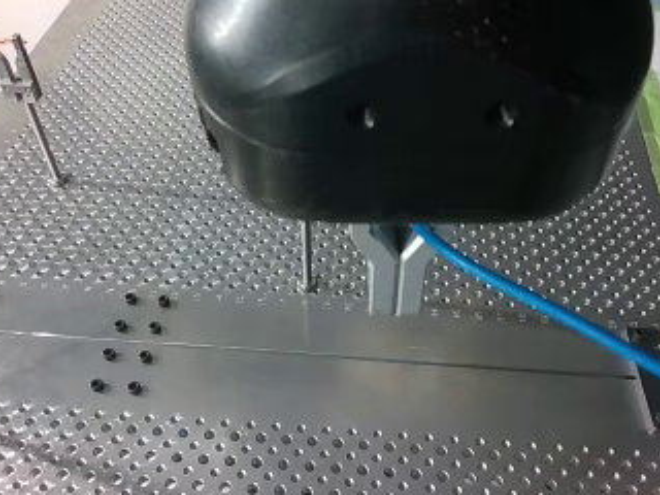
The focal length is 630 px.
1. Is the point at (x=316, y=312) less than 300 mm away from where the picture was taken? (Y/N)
N
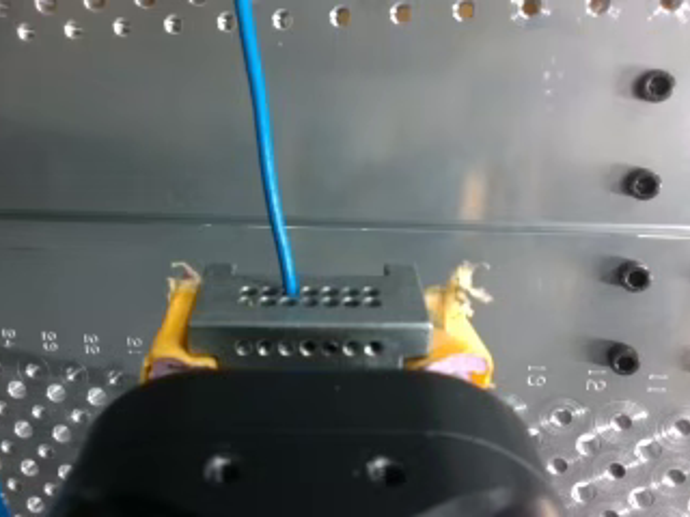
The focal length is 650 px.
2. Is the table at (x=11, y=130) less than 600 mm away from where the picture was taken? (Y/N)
Y
